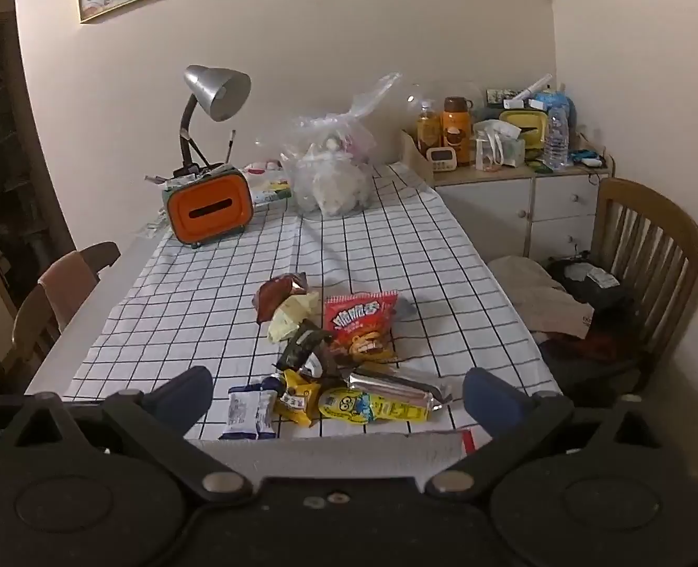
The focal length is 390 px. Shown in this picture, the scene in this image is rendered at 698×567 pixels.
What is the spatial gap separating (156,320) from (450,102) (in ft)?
2.90

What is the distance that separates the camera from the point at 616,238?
94.9cm

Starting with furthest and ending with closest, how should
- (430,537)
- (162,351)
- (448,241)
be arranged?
1. (448,241)
2. (162,351)
3. (430,537)

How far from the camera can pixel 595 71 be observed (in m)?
0.89

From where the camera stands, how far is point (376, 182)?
1023mm

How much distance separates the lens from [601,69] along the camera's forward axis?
0.85 metres

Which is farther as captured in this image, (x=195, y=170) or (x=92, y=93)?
(x=92, y=93)

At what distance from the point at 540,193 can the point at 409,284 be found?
2.000 ft

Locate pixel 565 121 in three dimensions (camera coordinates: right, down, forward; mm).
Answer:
(655, -485, 970)

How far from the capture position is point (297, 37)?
0.98 metres

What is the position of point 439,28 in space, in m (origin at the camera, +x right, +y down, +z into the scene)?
(0.286, -0.789, 0.996)

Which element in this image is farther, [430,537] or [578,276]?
[578,276]

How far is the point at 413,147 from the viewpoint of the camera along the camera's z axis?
1030mm

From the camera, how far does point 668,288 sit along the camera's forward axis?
745 mm

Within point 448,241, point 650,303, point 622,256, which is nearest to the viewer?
point 448,241

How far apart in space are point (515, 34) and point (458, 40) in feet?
0.71

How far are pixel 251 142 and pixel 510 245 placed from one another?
2.758ft

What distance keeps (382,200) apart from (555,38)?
3.009 feet

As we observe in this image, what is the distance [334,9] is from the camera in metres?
0.94

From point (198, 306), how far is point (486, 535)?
65.2cm

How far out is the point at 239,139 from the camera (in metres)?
1.12

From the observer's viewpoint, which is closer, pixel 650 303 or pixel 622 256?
pixel 650 303

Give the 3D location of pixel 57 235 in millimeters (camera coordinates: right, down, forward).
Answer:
(-2093, -339, 2209)
